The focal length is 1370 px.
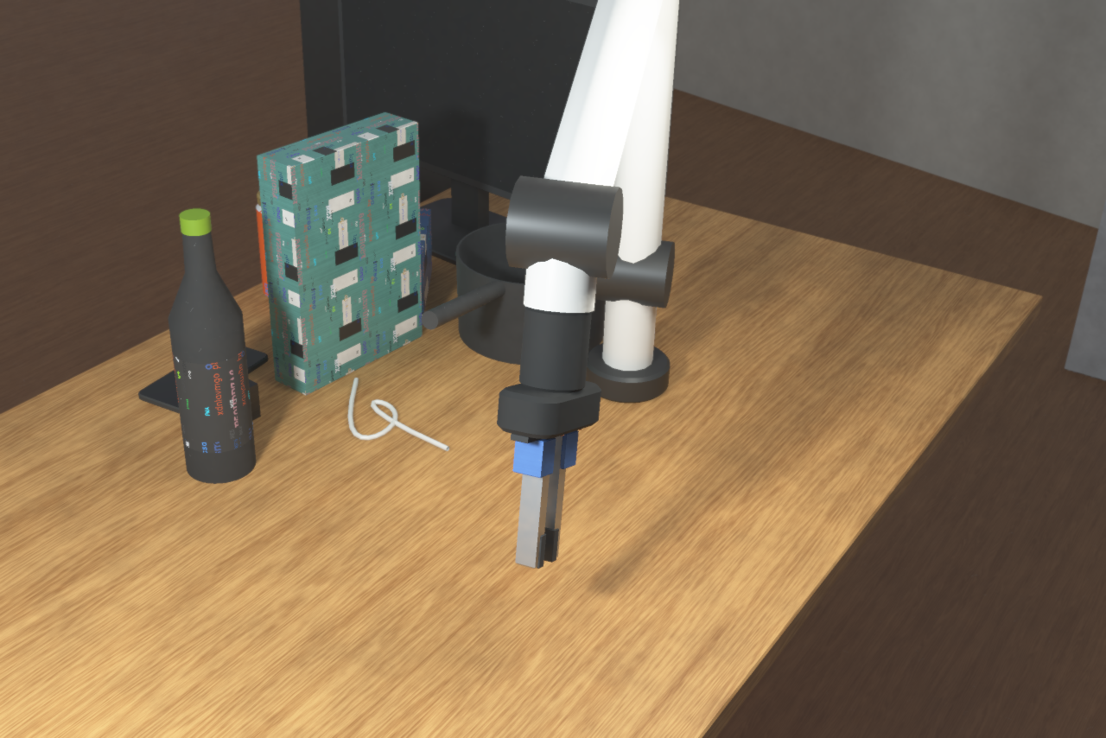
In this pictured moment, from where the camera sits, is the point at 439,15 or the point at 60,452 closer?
the point at 60,452

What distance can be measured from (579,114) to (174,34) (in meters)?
4.989

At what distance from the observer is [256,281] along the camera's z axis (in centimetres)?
375.5

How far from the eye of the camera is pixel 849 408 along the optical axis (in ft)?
5.484

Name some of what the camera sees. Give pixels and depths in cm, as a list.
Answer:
- bottle [210, 363]: 141.8 cm

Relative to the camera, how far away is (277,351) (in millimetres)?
1661

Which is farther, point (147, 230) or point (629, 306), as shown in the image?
point (147, 230)

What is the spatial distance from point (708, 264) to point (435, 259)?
15.91 inches

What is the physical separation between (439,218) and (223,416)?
2.436 ft

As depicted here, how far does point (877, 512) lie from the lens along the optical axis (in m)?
1.489

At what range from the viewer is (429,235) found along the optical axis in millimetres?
1919

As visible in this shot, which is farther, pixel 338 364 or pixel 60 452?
pixel 338 364

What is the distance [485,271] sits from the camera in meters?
1.859

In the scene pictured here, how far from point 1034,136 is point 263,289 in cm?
315.5

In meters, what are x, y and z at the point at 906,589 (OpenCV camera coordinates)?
(0.689, 0.430, 2.660)

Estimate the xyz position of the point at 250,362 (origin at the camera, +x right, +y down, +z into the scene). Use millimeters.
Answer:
(-379, -8, 1709)

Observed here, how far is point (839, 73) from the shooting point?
476.6 cm

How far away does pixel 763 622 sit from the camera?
1315mm
